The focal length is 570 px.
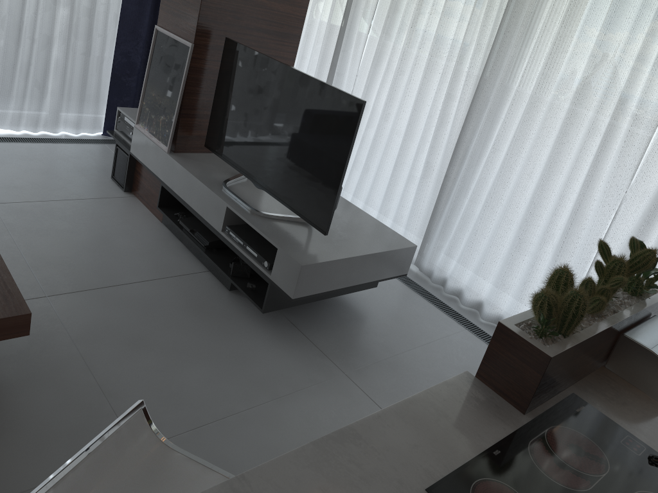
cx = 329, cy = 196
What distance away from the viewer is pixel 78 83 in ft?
15.5

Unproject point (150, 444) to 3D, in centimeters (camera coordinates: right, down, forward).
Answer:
(-42, 59, 134)

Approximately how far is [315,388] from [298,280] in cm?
51

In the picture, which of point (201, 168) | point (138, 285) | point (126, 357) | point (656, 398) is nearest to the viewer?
point (656, 398)

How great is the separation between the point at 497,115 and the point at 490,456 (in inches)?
100

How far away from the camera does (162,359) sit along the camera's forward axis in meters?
2.57

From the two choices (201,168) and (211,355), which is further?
(201,168)

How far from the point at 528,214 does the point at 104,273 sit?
2.46 metres

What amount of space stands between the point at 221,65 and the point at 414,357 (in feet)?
6.73

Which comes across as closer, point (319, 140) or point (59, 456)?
point (59, 456)

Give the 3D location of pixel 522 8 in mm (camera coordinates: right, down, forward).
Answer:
(1175, -1140, 3441)

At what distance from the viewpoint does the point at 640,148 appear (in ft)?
9.79

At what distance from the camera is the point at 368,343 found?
312 cm

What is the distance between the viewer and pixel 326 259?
280cm

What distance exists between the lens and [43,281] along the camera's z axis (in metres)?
2.87

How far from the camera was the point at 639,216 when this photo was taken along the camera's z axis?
9.98 ft

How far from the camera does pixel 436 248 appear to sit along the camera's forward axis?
3.96 m

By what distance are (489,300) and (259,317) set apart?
1523mm

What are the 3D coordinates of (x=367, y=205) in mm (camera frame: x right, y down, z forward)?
(300, 72, 4450)

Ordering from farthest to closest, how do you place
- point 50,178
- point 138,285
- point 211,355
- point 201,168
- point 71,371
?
point 50,178, point 201,168, point 138,285, point 211,355, point 71,371

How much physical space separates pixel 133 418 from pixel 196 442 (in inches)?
37.8

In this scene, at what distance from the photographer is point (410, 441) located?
1.40 metres

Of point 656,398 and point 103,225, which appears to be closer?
point 656,398
